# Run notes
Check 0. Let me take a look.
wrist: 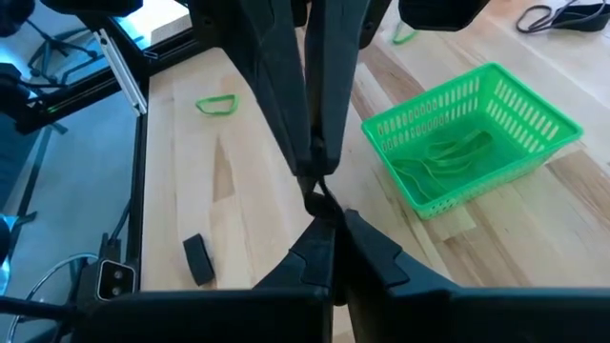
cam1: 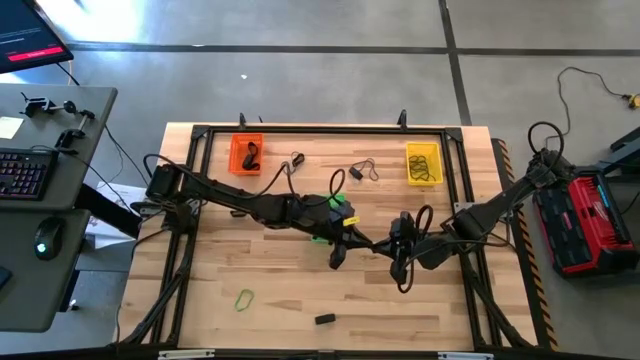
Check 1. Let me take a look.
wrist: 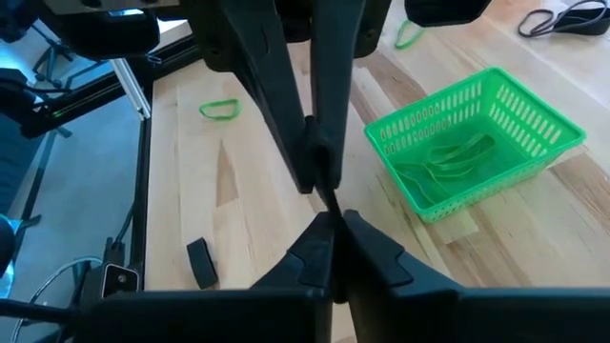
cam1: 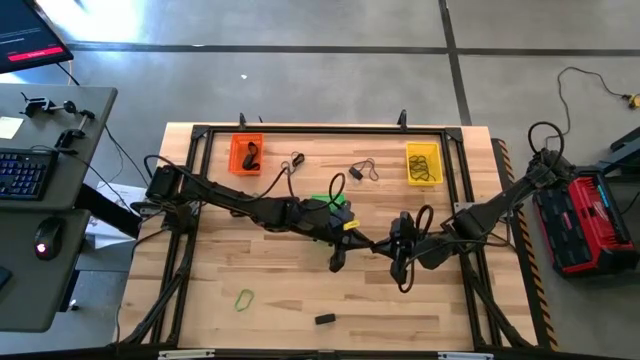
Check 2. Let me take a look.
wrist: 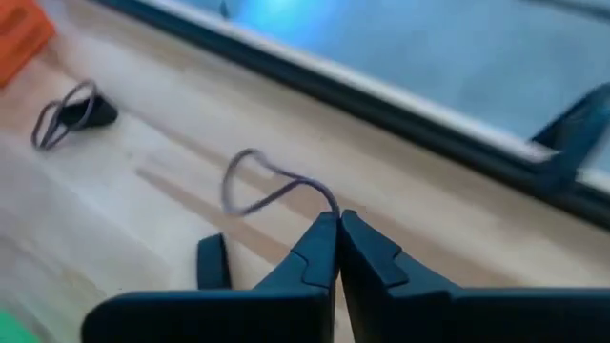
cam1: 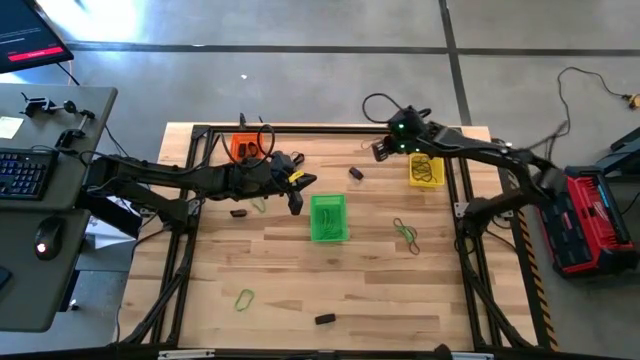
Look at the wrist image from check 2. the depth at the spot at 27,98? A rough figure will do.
Looking through the camera, the spot at 27,98 is about 33 cm away.
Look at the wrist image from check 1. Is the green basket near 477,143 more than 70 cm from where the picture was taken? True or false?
False.
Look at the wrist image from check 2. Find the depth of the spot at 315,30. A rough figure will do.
From the lens, the spot at 315,30 is about 136 cm away.
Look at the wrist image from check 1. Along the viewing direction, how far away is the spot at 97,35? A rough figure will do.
From where the picture was taken, the spot at 97,35 is about 13 cm away.
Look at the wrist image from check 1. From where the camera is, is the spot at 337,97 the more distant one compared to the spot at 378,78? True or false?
False.
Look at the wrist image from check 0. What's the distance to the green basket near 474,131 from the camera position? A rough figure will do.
From the lens, the green basket near 474,131 is about 33 cm away.
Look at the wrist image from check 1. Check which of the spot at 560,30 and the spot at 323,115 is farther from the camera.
Between the spot at 560,30 and the spot at 323,115, the one lying at greater depth is the spot at 560,30.
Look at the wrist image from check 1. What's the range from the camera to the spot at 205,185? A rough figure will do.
Judging by eye, the spot at 205,185 is 42 cm from the camera.
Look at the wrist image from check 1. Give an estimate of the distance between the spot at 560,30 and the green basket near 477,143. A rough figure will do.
The estimated distance from the green basket near 477,143 to the spot at 560,30 is 20 cm.
